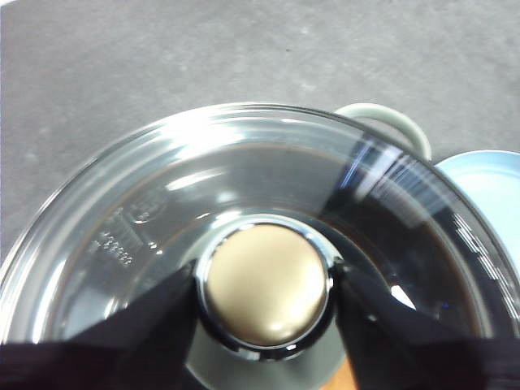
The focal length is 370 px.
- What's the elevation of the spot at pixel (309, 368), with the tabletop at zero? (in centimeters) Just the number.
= 16.8
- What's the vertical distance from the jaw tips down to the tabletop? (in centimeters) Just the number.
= 18.0
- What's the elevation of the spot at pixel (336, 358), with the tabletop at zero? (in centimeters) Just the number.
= 16.7
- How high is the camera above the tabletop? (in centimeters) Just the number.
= 31.1
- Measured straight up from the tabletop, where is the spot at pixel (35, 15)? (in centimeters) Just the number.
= 0.0
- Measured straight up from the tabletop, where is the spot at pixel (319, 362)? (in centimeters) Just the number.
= 16.8
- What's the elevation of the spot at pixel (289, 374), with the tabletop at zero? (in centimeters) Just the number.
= 16.8
